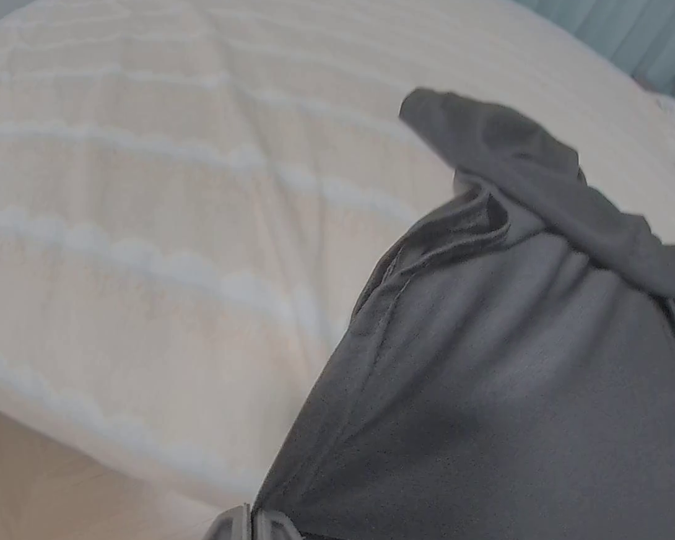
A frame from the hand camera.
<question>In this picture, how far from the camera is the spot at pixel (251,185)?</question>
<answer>Looks like 0.161 m.</answer>
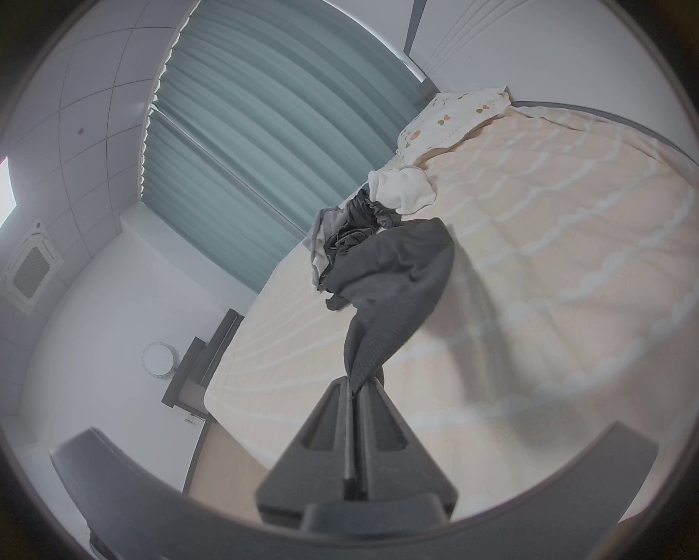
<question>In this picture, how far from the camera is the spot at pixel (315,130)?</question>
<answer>Looks like 1.267 m.</answer>
